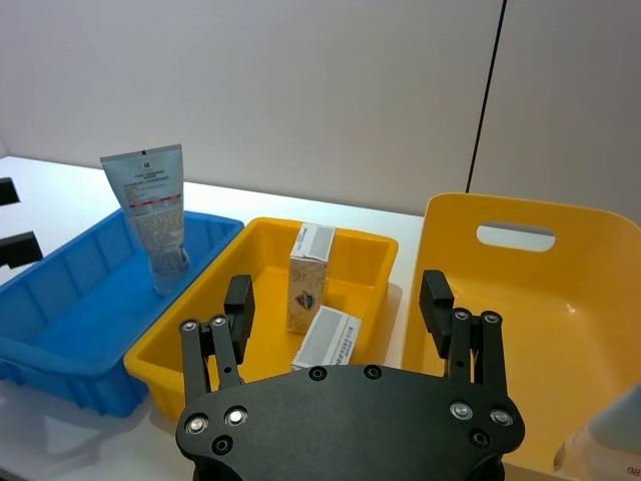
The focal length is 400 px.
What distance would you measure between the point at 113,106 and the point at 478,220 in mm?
649

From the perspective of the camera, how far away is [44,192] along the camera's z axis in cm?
69.8

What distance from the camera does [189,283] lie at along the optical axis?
14.61 inches

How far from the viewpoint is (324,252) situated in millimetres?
356

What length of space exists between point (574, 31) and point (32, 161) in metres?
0.951

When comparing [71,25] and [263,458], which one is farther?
[71,25]

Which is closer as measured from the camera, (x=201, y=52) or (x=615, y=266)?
(x=615, y=266)

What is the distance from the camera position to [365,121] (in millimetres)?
552

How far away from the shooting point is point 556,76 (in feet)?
1.449

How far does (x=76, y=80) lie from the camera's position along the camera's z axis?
0.700 meters

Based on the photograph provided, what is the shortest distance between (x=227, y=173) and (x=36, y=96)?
42.7 centimetres

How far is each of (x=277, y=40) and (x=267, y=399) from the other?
20.96 inches

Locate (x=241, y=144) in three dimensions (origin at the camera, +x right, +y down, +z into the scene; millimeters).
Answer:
(-133, -155, 649)

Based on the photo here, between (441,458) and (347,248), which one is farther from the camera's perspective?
(347,248)

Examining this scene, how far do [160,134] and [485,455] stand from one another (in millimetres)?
726

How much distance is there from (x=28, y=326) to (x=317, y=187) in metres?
0.417

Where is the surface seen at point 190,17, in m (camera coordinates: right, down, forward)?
(-0.190, -0.320, 0.564)

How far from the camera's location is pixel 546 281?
42.4 cm

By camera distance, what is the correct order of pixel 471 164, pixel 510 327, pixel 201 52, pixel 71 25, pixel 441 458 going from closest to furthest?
pixel 441 458 < pixel 510 327 < pixel 471 164 < pixel 201 52 < pixel 71 25

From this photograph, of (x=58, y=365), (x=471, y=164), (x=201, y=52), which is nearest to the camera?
(x=58, y=365)

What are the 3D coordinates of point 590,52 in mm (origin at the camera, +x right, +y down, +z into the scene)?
(289, -201, 420)

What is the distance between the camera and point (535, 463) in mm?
298

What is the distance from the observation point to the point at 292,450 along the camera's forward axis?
0.321 ft
